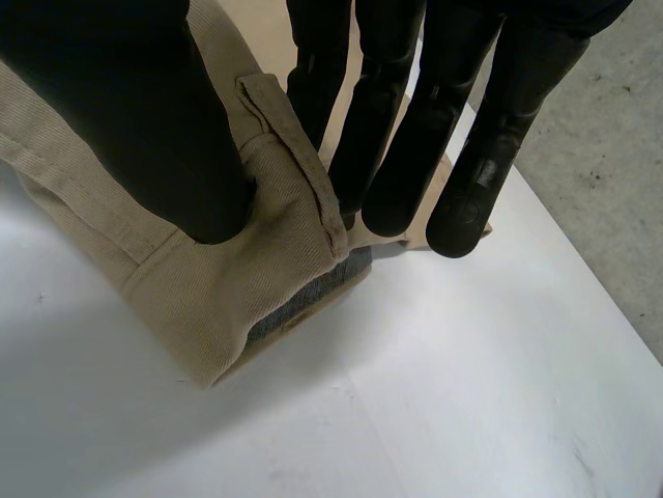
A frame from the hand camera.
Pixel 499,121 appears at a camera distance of 11.5 cm.
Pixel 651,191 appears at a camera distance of 52.9 cm.
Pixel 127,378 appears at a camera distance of 12.4 cm.
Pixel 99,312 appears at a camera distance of 13.0 cm.
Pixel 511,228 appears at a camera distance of 43.4 cm.
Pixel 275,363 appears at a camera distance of 15.9 cm.
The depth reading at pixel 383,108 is 13.2 cm.
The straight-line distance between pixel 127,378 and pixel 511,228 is 40.6 cm.
